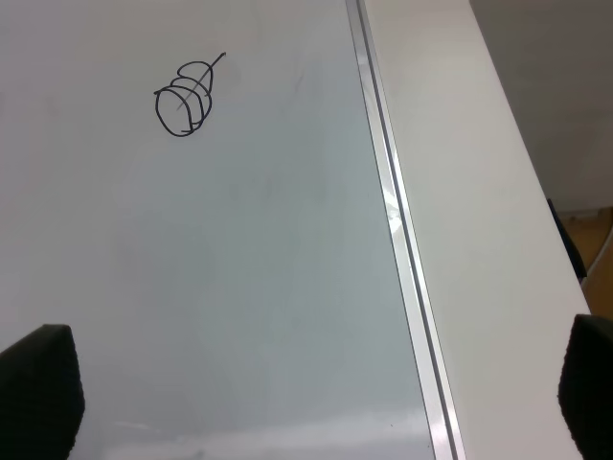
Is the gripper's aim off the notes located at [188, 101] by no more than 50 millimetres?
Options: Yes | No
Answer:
No
